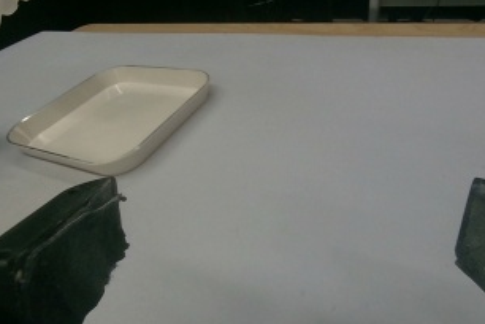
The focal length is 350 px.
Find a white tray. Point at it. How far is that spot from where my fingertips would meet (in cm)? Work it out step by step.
Where the fingertips would meet: at (280, 191), depth ~ 11.2 cm
White tray: at (95, 132), depth ~ 31.7 cm
Forward = object depth - fingertip depth = 31.7 - 11.2 = 20.5 cm
Right of the fingertips ~ -15.4 cm
Down from the fingertips ~ -4.2 cm
Distance = sqrt(forward**2 + right**2 + down**2) = sqrt(20.5**2 + (-15.4)**2 + (-4.2)**2) = 26.0 cm
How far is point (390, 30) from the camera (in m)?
0.436
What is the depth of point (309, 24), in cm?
50.5
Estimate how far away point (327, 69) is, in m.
0.345
